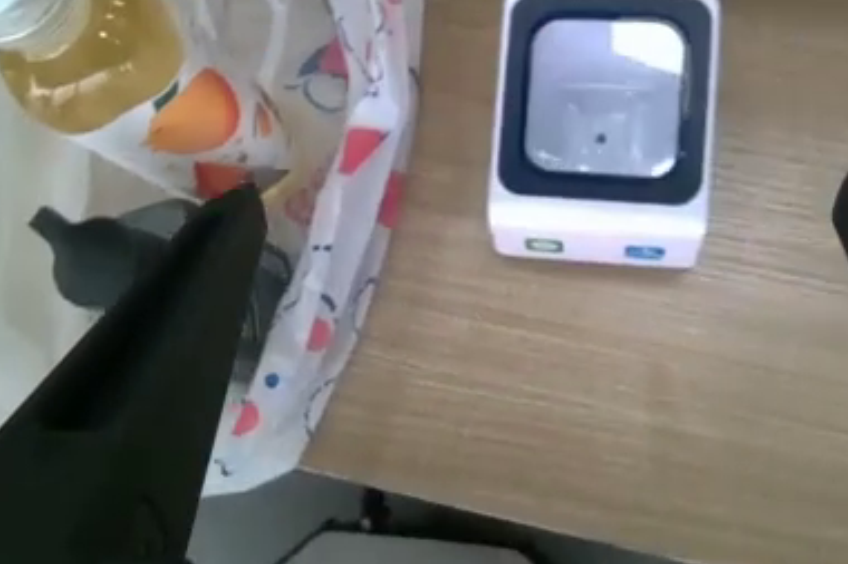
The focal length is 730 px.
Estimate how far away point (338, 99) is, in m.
0.371
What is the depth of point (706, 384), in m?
0.317
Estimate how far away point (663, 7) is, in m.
0.298
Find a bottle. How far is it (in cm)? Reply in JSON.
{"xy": [56, 5], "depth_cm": 23.0}
